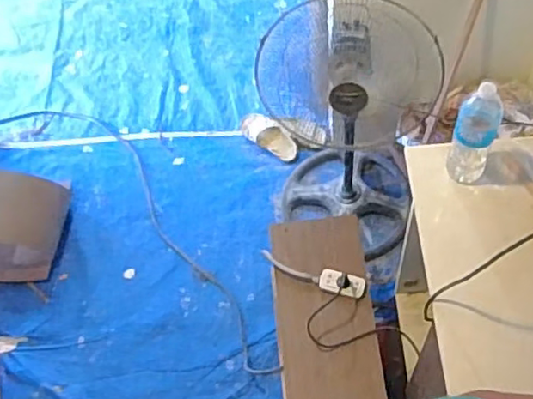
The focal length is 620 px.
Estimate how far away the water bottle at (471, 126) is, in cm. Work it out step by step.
Edges: (489, 81), (462, 184)
Physical size ≈ 20.8 cm
Size in the image = √((489 − 462)² + (184 − 81)²) = 106 px
Depth = focal length × physical size / size in the image = 620 × 20.8 / 106 = 121.7 cm
